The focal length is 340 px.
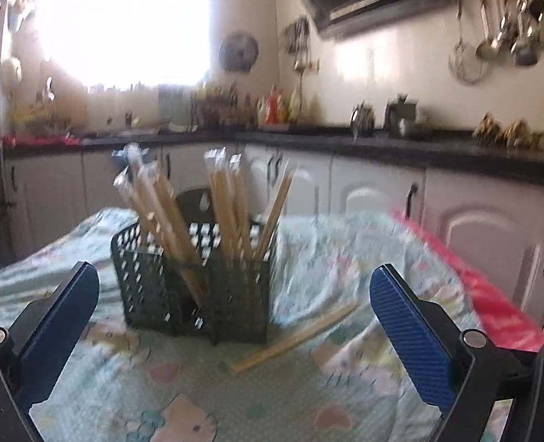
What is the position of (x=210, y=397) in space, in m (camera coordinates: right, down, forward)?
(-0.050, 0.161, 0.271)

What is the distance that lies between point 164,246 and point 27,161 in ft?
4.84

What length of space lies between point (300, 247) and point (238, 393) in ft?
1.22

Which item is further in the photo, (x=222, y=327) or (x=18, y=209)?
(x=18, y=209)

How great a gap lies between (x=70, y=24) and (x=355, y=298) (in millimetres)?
2341

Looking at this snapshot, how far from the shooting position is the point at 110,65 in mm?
1862

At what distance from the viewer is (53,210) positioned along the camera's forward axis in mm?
1422

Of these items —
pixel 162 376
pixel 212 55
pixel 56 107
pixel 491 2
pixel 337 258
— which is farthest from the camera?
pixel 212 55

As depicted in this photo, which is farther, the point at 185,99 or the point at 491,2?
the point at 185,99

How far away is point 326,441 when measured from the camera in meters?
0.22

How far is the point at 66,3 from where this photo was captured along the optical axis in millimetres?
1601

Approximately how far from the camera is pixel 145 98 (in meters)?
1.99

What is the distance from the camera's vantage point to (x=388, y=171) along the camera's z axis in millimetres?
858

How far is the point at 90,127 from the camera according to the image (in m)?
1.88

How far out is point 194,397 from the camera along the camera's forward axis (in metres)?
0.27

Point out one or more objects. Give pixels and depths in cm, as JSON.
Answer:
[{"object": "green basket", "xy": [194, 291], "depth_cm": 34.4}]

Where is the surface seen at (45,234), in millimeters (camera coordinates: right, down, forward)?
(-1133, 103, 1429)

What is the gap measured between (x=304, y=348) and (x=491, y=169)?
0.51 m
